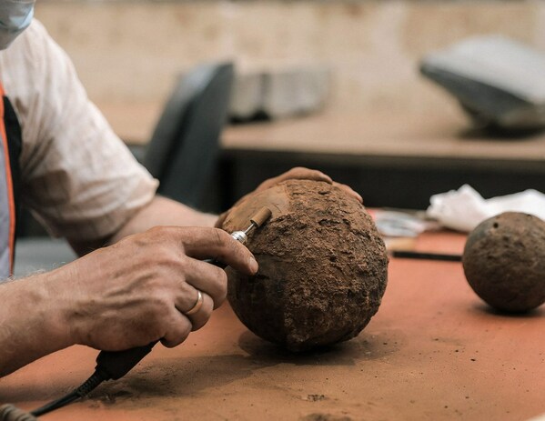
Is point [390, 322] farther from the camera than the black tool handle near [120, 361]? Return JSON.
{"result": true}
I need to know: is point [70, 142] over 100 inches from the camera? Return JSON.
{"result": false}
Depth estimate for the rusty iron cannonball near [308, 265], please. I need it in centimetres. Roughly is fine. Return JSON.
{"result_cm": 106}
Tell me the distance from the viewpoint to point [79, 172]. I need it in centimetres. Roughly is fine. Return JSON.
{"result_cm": 138}
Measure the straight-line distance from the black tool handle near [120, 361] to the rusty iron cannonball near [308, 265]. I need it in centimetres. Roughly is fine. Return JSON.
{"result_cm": 18}
